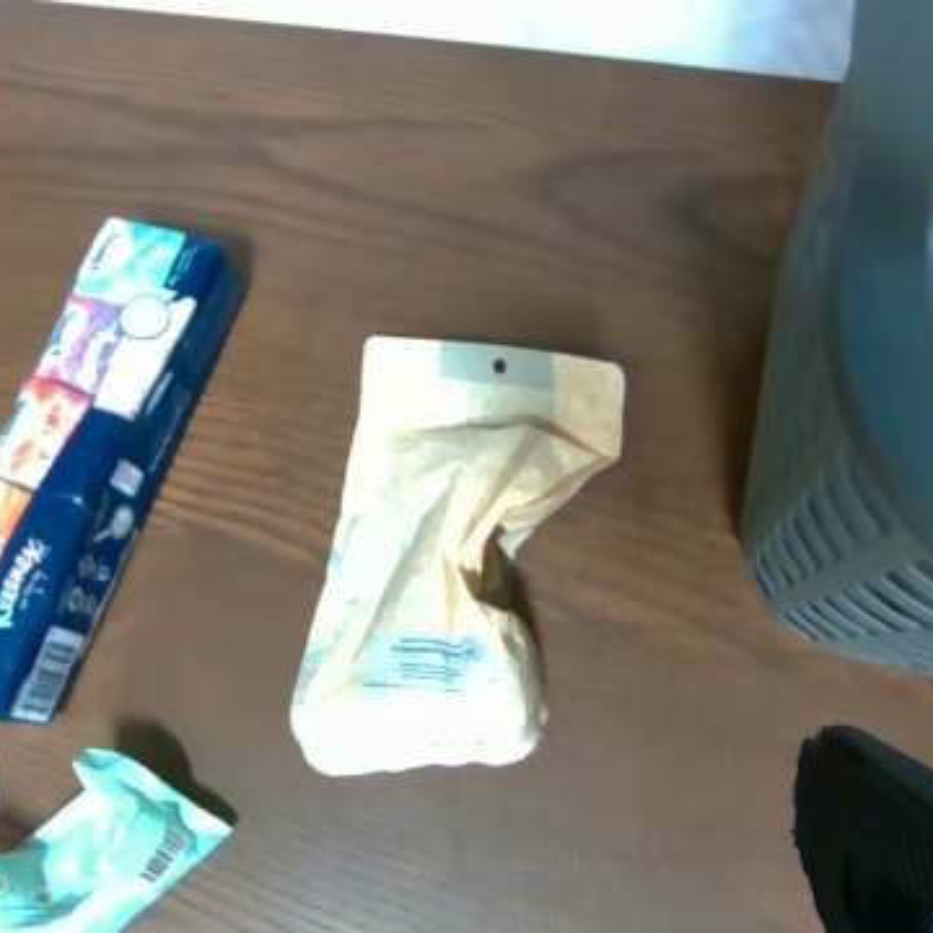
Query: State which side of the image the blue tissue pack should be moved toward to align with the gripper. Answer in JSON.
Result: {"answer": "right"}
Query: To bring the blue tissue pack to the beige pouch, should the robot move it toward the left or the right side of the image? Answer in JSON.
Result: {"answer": "right"}
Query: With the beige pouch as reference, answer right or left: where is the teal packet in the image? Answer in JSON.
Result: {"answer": "left"}
